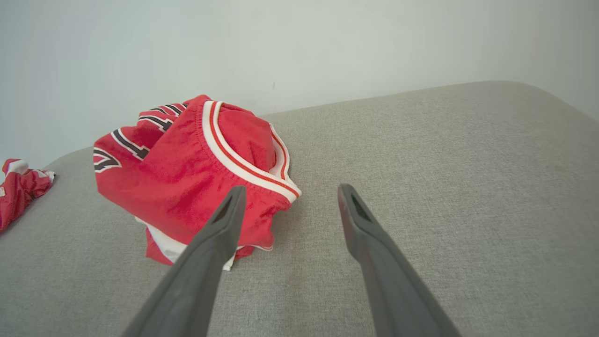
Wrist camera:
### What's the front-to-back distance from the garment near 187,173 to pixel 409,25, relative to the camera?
264 mm.

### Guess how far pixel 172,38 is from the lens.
504 mm.

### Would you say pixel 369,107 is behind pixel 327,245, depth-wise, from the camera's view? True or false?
True.

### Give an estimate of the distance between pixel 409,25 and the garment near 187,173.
525 mm.

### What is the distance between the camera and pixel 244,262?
215 mm.

